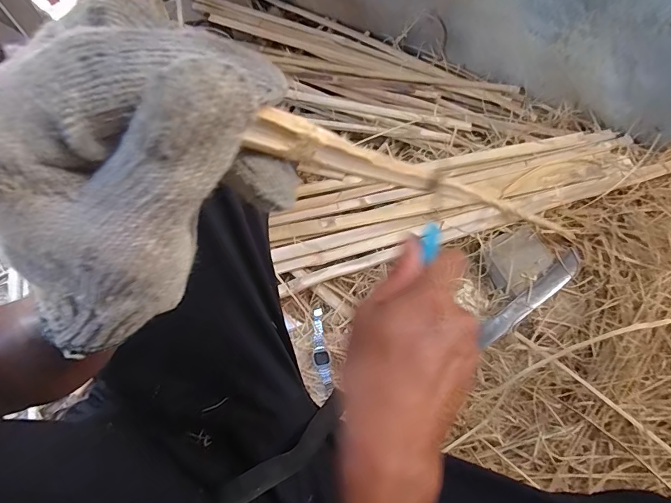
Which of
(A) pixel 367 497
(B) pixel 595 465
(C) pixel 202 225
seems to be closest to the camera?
(A) pixel 367 497

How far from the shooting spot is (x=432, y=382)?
0.21m

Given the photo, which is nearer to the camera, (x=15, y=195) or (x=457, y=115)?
(x=15, y=195)

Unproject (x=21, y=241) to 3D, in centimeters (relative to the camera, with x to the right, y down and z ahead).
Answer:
(-9.5, -0.3, 12.5)

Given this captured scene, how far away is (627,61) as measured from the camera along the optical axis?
28.56 inches

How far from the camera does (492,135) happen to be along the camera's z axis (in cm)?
85.9

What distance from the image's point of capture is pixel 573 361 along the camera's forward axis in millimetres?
685

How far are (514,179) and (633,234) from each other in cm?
23.2

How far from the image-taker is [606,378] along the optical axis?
0.64 m

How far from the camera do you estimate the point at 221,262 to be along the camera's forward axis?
37.4 centimetres

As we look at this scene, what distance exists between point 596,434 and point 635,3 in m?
0.68

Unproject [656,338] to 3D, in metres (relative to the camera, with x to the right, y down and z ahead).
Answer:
(0.501, 0.136, 0.629)

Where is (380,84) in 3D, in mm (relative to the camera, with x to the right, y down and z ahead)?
(99, -369, 905)

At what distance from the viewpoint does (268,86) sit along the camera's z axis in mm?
124

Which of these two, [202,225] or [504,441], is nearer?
[202,225]

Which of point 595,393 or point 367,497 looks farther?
point 595,393

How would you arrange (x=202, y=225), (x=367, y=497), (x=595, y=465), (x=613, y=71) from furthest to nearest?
1. (x=613, y=71)
2. (x=595, y=465)
3. (x=202, y=225)
4. (x=367, y=497)

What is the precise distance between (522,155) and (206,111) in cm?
85.9

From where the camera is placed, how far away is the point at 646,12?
0.65m

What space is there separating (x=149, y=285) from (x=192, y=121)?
61 millimetres

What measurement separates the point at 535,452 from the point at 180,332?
0.58 meters

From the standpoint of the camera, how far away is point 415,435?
0.20 m

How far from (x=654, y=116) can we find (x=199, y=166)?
948 millimetres
